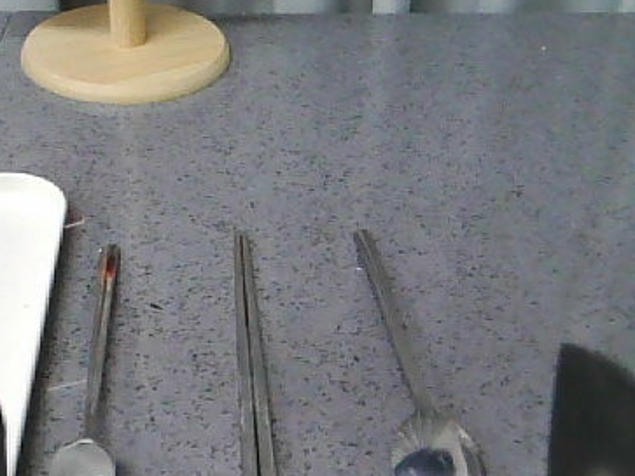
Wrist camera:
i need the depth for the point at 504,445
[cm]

36.5cm, roughly.

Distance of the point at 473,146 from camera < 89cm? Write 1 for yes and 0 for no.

1

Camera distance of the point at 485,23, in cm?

The depth is 71.8cm.

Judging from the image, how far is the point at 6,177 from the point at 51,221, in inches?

roughly 1.6in

